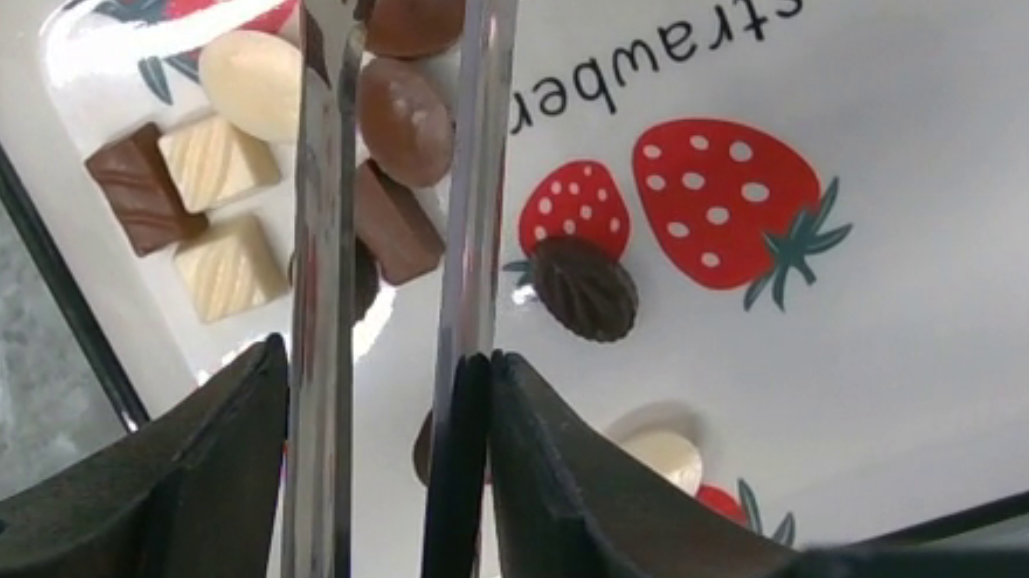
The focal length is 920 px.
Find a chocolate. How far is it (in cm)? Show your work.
Position in the image: (129, 169)
Opposite edges: (118, 141), (172, 242)
Size in the image = √((172 - 118)² + (242 - 141)²) = 115 px
Physical size ≈ 3.3 cm
Depth = focal length · physical size / size in the image = 920 · 3.3 / 115 = 26.4 cm
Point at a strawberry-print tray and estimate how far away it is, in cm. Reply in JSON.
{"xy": [845, 52], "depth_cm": 24.7}
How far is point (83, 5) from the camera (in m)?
0.265
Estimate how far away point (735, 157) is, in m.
0.258
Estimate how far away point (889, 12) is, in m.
0.243
